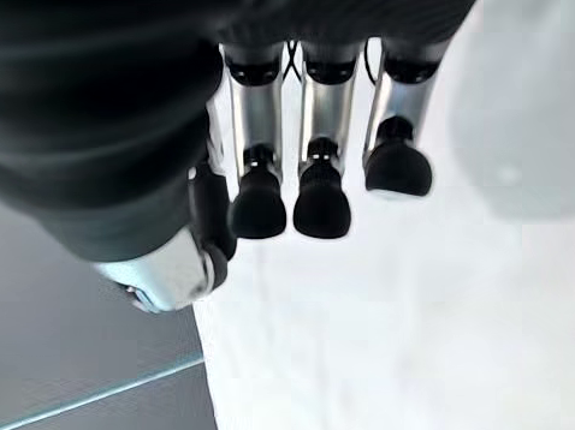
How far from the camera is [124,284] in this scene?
0.103 meters

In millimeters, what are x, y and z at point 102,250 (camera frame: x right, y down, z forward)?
(-42, 8, 84)

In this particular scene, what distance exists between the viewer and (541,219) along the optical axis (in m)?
0.128

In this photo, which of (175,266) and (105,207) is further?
(175,266)

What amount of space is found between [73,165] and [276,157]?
0.077 meters

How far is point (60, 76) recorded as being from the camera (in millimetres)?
50

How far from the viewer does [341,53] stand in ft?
0.360

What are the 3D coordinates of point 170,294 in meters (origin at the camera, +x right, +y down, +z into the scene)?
(-0.036, 0.024, 0.114)

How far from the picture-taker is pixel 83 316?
908 mm

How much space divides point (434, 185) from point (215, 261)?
9.6 cm

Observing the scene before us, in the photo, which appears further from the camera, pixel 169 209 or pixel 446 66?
pixel 446 66

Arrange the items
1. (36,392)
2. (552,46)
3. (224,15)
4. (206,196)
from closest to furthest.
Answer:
(224,15), (552,46), (206,196), (36,392)

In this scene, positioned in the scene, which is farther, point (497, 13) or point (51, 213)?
point (497, 13)

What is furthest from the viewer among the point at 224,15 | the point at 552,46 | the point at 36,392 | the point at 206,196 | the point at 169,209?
the point at 36,392

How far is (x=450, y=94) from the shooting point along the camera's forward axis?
0.145 m

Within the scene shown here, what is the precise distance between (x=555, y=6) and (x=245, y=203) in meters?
0.106

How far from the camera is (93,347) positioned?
890mm

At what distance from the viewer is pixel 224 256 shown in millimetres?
162

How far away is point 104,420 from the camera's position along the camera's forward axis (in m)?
0.852

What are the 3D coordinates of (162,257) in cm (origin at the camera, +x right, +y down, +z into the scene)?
(-3.2, 1.1, 9.5)

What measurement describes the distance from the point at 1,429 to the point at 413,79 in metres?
1.094

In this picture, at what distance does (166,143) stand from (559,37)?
4.59 inches
